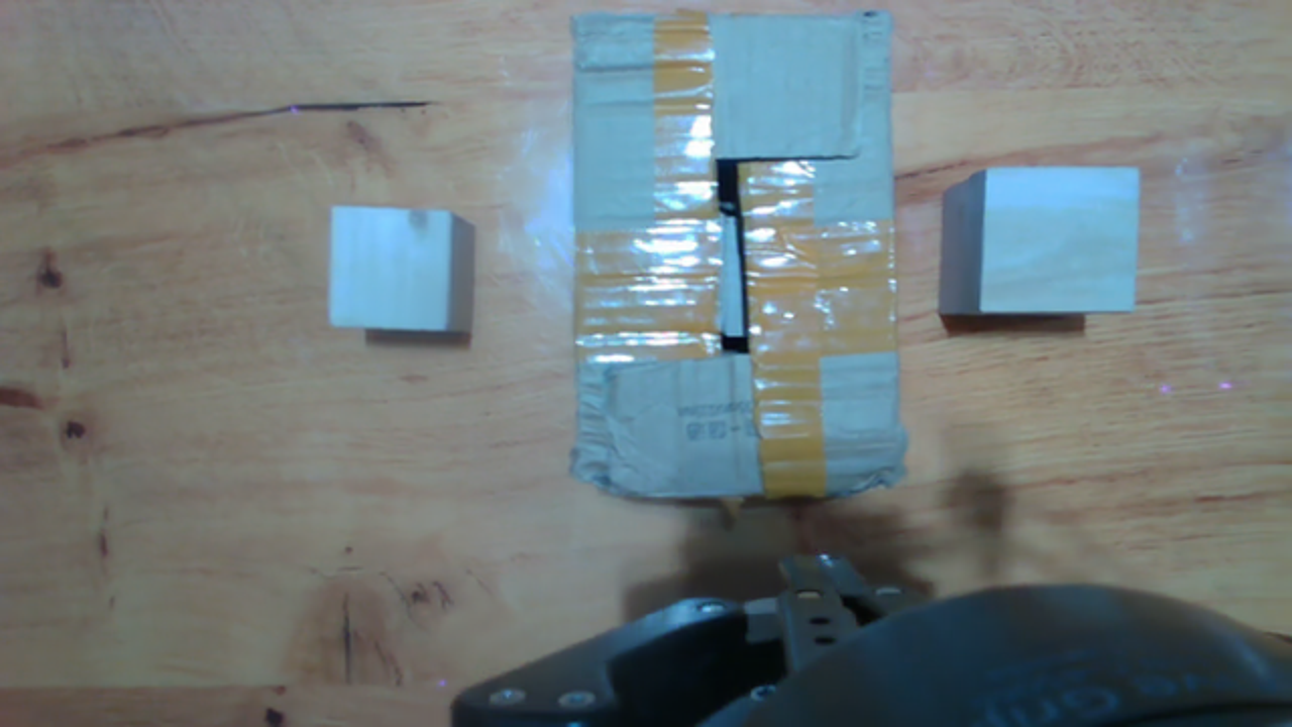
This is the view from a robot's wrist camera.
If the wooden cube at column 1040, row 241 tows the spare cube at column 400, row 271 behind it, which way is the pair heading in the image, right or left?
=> Right
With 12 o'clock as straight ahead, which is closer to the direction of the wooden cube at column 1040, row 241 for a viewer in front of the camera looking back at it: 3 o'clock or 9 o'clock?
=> 9 o'clock
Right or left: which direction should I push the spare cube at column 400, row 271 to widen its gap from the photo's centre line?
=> Left
